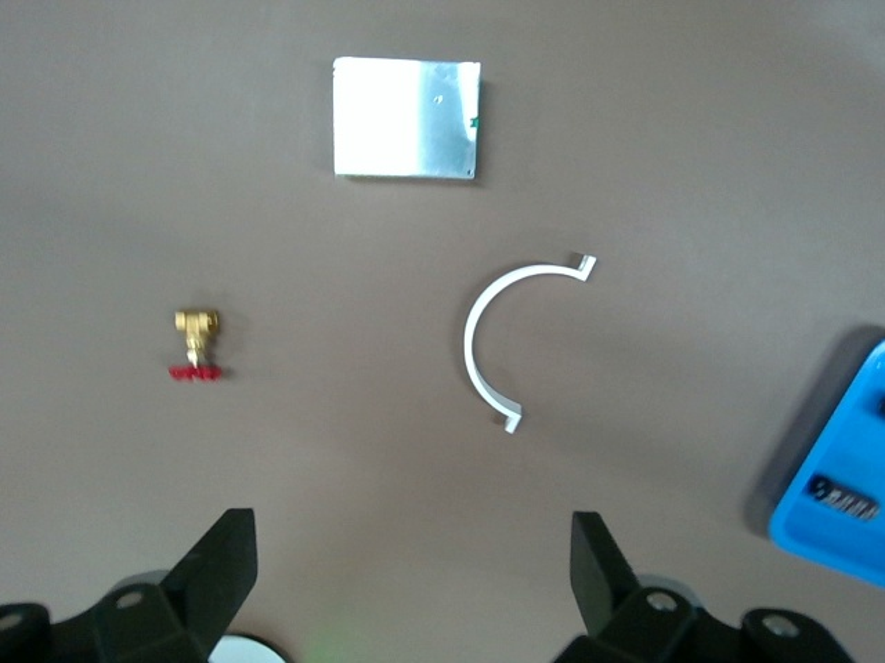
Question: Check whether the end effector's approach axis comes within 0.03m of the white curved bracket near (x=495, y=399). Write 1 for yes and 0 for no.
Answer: 0

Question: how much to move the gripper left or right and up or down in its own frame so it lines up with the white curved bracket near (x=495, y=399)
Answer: 0.061m to the right, 0.038m down

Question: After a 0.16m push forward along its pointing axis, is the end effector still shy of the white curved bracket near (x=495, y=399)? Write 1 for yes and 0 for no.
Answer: 1

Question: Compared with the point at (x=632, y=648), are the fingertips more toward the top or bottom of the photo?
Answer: top

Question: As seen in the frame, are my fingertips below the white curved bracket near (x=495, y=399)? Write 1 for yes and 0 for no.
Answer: 1

